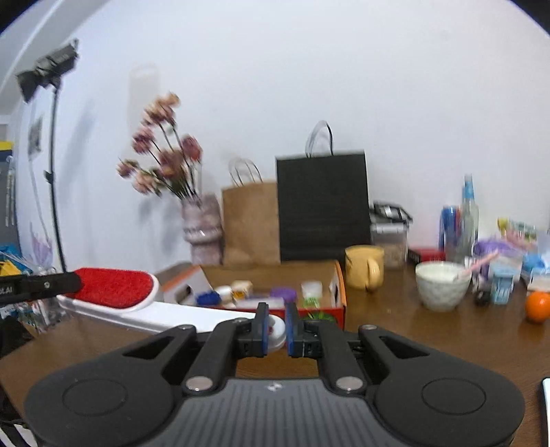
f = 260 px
line length the point at (354,88) to the point at (468,185) (cm): 46.7
measured depth of the point at (468,185) (cm): 59.7
depth reading for the point at (278,277) (cm): 58.0
farther from lens, the point at (360,247) or the point at (78,255): point at (78,255)
distance from camera to the point at (331,85) (cm): 68.7
the point at (354,88) depth estimate (cm): 66.9
measured depth of the point at (413,188) (cm): 69.6
